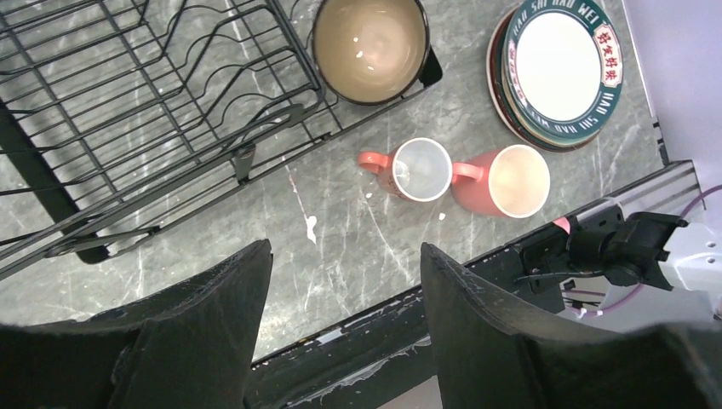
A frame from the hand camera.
the spot at (445, 116) depth value - 50 cm
the spot at (122, 280) depth (from camera) - 39 cm
the spot at (341, 255) camera distance - 46 cm
the spot at (439, 243) z-depth - 50 cm
distance from camera to the spot at (49, 304) - 37 cm
the spot at (633, 23) z-depth - 62 cm
